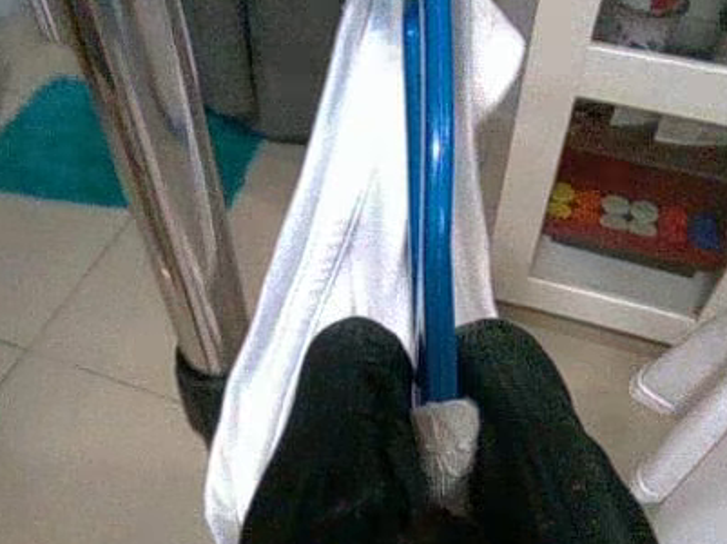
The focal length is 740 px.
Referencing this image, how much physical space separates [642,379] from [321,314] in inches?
13.10

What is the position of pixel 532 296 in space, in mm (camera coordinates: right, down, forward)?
(243, 37, 1046)

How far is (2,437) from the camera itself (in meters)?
0.97

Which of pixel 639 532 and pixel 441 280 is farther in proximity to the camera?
pixel 441 280

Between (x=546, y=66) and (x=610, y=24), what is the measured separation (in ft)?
0.24

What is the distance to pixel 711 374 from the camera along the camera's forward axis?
1.159 feet

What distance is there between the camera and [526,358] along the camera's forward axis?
3.31 inches

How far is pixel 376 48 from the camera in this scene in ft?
0.43

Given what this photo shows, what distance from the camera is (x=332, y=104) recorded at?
136mm

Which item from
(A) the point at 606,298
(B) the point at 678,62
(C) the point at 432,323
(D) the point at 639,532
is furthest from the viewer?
(A) the point at 606,298

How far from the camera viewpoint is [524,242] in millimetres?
972

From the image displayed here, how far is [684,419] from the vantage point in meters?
0.36

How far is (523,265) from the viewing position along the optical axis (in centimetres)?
100.5

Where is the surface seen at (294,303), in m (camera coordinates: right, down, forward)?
(-0.013, 0.006, 0.135)

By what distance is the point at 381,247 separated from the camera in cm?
13.1

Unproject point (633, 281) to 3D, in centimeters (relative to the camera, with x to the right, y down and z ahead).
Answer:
(37.5, 1.5, 100.3)

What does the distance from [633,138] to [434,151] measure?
81.8 centimetres

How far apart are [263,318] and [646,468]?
332 millimetres

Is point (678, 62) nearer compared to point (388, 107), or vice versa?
point (388, 107)

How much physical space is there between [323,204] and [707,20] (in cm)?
76.1

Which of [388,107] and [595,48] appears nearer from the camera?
[388,107]

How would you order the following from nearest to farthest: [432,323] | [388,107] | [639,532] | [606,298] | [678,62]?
[639,532] → [432,323] → [388,107] → [678,62] → [606,298]
